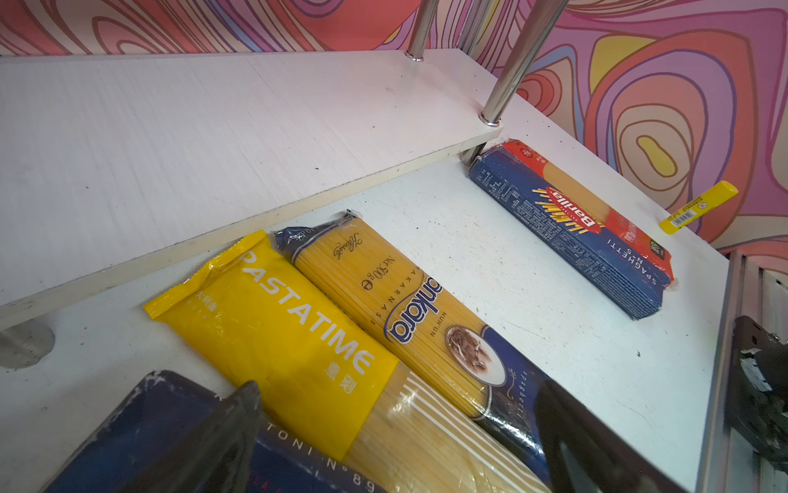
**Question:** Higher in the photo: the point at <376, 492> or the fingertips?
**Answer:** the fingertips

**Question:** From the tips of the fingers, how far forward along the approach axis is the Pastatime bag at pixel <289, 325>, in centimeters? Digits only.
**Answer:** 8.6

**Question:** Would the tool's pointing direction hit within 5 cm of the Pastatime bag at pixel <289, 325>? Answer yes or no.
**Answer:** no

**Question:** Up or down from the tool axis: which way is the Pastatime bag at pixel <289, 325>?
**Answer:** down

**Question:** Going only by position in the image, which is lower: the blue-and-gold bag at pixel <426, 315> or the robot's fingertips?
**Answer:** the robot's fingertips

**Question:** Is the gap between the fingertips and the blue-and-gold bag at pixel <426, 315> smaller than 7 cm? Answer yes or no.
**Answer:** no

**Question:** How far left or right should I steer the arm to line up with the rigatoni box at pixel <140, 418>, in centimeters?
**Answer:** left 10.5

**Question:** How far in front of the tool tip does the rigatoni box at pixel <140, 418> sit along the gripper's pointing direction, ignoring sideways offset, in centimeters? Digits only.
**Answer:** 1.1

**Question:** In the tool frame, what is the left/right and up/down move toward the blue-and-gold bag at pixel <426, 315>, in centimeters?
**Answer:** right 2.7, down 6.7

